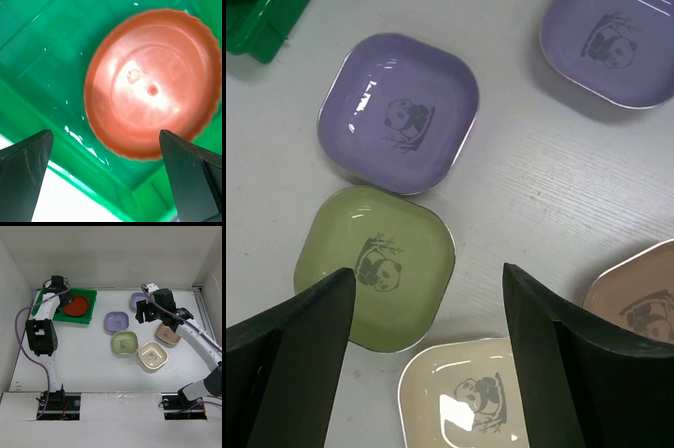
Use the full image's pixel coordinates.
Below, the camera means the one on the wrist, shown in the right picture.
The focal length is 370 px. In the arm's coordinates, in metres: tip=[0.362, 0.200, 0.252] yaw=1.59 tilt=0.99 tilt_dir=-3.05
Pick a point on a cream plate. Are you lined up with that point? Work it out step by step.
Cream plate: pixel (463, 392)
Going straight down, the gripper lands at: (462, 270)
Error right in the picture ≈ -0.001 m
Error up in the picture ≈ -0.119 m
Picture right, in the arm's axes = (cos(yaw), sin(yaw)) = (cos(1.59), sin(1.59)) = (-0.019, 1.000)
Picture up, in the arm's axes = (-sin(yaw), cos(yaw)) = (-1.000, -0.019)
Move = error right * picture right + error up * picture up = -0.001 * (-0.019, 1.000) + (-0.119) * (-1.000, -0.019) = (0.119, 0.001) m
Goal = tip + move = (0.362, 0.200) + (0.119, 0.001) = (0.481, 0.201) m
Length of the move = sqrt(0.119^2 + 0.001^2) = 0.119 m
Lined up (within 0.02 m)? 0.119 >= 0.02, so no
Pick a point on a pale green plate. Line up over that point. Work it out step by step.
Pale green plate: pixel (375, 252)
Going straight down, the gripper lands at: (462, 270)
Error right in the picture ≈ -0.089 m
Error up in the picture ≈ 0.020 m
Picture right, in the arm's axes = (cos(yaw), sin(yaw)) = (cos(1.59), sin(1.59)) = (-0.019, 1.000)
Picture up, in the arm's axes = (-sin(yaw), cos(yaw)) = (-1.000, -0.019)
Move = error right * picture right + error up * picture up = -0.089 * (-0.019, 1.000) + 0.020 * (-1.000, -0.019) = (-0.018, -0.089) m
Goal = tip + move = (0.362, 0.200) + (-0.018, -0.089) = (0.344, 0.111) m
Length of the move = sqrt((-0.018)^2 + (-0.089)^2) = 0.091 m
Lined up before moving (within 0.02 m)? 0.091 >= 0.02, so no
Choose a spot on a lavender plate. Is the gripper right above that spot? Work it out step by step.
Lavender plate: pixel (397, 112)
Going straight down, the gripper lands at: (462, 270)
Error right in the picture ≈ -0.065 m
Error up in the picture ≈ 0.164 m
Picture right, in the arm's axes = (cos(yaw), sin(yaw)) = (cos(1.59), sin(1.59)) = (-0.019, 1.000)
Picture up, in the arm's axes = (-sin(yaw), cos(yaw)) = (-1.000, -0.019)
Move = error right * picture right + error up * picture up = -0.065 * (-0.019, 1.000) + 0.164 * (-1.000, -0.019) = (-0.163, -0.068) m
Goal = tip + move = (0.362, 0.200) + (-0.163, -0.068) = (0.199, 0.132) m
Length of the move = sqrt((-0.163)^2 + (-0.068)^2) = 0.177 m
Lined up (within 0.02 m)? 0.177 >= 0.02, so no
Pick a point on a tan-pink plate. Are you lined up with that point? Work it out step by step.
Tan-pink plate: pixel (664, 298)
Going straight down, the gripper lands at: (462, 270)
Error right in the picture ≈ 0.189 m
Error up in the picture ≈ -0.028 m
Picture right, in the arm's axes = (cos(yaw), sin(yaw)) = (cos(1.59), sin(1.59)) = (-0.019, 1.000)
Picture up, in the arm's axes = (-sin(yaw), cos(yaw)) = (-1.000, -0.019)
Move = error right * picture right + error up * picture up = 0.189 * (-0.019, 1.000) + (-0.028) * (-1.000, -0.019) = (0.024, 0.190) m
Goal = tip + move = (0.362, 0.200) + (0.024, 0.190) = (0.386, 0.390) m
Length of the move = sqrt(0.024^2 + 0.190^2) = 0.192 m
Lined up (within 0.02 m)? 0.192 >= 0.02, so no
